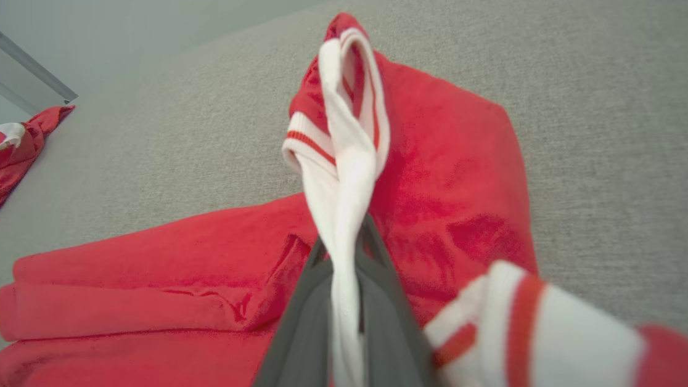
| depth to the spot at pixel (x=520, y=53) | 6.9 inches |
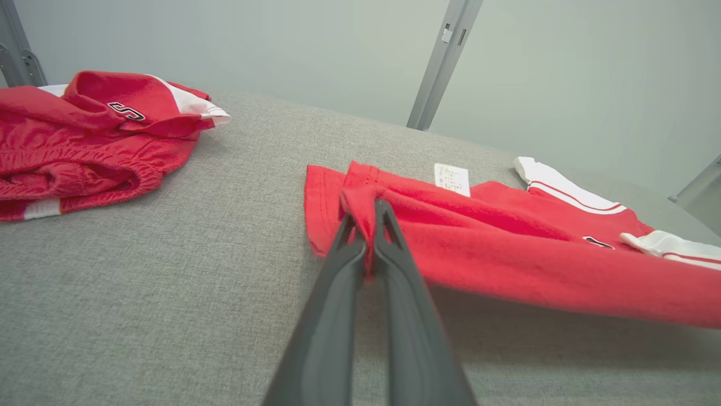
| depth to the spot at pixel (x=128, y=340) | 5.2 inches |
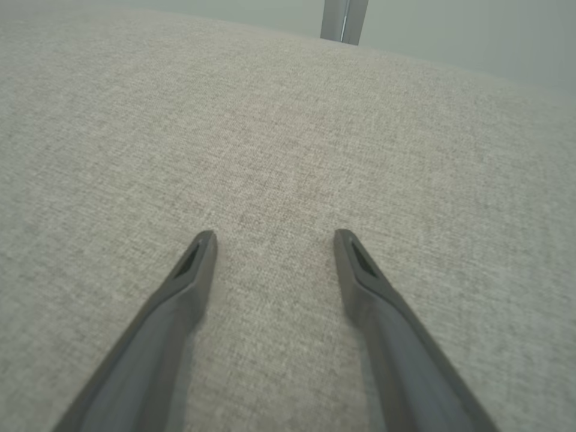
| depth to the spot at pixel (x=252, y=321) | 3.3 inches |
